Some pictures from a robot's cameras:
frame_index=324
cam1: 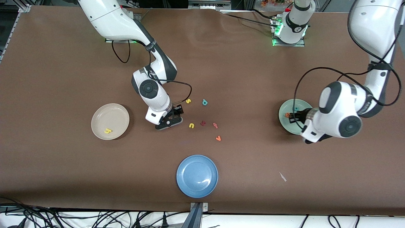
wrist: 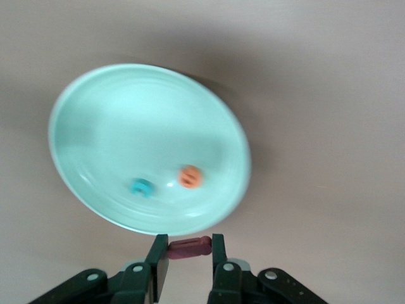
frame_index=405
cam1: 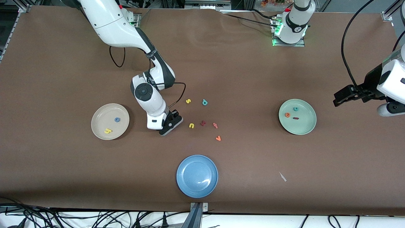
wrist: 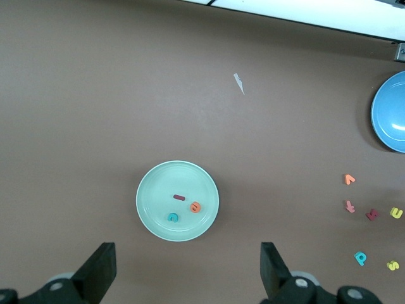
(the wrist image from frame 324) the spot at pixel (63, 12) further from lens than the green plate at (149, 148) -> No.
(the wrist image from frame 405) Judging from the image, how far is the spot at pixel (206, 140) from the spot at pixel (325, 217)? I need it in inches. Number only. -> 14.2
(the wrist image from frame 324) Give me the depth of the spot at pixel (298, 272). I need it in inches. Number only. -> 13.7
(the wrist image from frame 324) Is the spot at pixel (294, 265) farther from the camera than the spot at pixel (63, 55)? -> Yes.
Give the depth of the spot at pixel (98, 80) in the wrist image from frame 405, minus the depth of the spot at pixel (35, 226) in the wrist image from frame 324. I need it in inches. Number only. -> 9.4
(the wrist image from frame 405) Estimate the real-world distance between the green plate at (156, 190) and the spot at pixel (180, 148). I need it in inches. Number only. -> 4.7
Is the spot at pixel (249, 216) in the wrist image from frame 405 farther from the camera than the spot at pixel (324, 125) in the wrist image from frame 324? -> Yes.
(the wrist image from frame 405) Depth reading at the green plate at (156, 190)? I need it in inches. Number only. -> 23.7
